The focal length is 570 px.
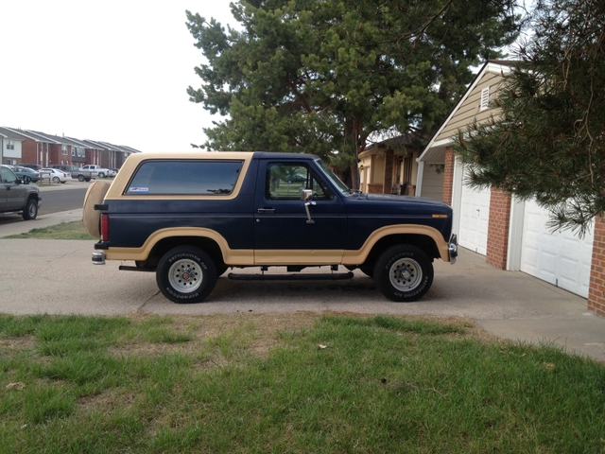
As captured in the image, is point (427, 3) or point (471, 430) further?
point (427, 3)

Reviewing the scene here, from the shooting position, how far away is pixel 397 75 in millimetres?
6367

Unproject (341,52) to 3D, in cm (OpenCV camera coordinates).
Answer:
(115, -510, 1681)

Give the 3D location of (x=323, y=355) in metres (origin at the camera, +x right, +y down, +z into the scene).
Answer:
(0.19, 1.15, 5.17)

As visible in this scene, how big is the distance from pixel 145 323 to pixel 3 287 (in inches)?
132

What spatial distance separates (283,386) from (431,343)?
1836 millimetres

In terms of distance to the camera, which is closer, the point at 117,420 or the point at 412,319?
the point at 117,420

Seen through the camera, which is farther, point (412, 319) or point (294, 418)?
point (412, 319)

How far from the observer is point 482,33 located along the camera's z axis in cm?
542

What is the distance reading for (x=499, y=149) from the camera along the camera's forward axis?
411 cm

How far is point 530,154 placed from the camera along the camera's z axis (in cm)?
395

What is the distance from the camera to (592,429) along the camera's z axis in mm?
3820

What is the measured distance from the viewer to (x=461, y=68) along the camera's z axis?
741 inches

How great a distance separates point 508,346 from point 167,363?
3.19 m

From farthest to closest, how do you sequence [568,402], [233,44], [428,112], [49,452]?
[233,44]
[428,112]
[568,402]
[49,452]

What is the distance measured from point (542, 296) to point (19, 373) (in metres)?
6.91

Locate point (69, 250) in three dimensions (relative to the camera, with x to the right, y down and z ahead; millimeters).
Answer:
(-5041, 501, 12430)

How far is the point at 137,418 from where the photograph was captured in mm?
3941

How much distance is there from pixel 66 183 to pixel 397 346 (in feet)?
202

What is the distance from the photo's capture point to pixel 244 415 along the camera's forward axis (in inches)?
157

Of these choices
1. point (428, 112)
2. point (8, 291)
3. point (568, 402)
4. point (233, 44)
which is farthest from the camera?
point (233, 44)

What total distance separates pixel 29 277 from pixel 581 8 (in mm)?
8485

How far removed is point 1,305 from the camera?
7.32 meters
